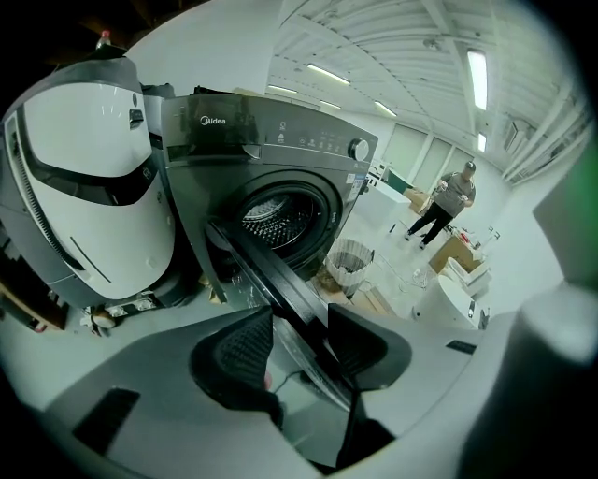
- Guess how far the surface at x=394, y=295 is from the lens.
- 136 centimeters.
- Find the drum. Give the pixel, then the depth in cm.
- x=279, y=210, 94 centimeters
